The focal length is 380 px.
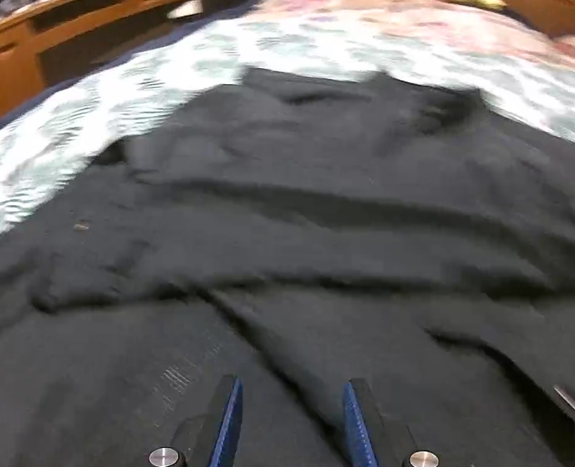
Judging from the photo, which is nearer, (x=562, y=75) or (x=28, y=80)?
(x=562, y=75)

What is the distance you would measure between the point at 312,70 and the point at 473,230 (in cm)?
47.4

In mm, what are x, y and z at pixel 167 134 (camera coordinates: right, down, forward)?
(-125, -107, 381)

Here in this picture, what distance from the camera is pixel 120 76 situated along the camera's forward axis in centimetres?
68.0

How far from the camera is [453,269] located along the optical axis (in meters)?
0.21

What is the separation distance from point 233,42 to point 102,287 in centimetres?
73.9

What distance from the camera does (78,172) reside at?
1.212ft

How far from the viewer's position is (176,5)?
1591 mm

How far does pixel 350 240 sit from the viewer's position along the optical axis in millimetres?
232

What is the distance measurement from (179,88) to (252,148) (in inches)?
11.83

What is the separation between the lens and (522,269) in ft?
0.67

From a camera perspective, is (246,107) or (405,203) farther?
(246,107)

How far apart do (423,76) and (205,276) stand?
55.3 centimetres

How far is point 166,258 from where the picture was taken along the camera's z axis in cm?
24.0

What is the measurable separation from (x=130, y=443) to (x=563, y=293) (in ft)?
0.88

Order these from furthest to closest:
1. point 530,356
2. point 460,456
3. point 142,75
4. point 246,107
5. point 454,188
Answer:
point 142,75
point 246,107
point 454,188
point 530,356
point 460,456

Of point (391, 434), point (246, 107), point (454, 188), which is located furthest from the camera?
point (246, 107)

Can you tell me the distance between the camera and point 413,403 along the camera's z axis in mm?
148

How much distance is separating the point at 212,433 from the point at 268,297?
0.12 metres

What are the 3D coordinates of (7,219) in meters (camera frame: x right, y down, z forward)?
(-0.306, -0.028, 0.337)

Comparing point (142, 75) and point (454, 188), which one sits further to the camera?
point (142, 75)

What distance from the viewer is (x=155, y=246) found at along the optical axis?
10.01 inches

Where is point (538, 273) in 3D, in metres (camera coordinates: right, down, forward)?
(0.157, 0.020, 0.202)
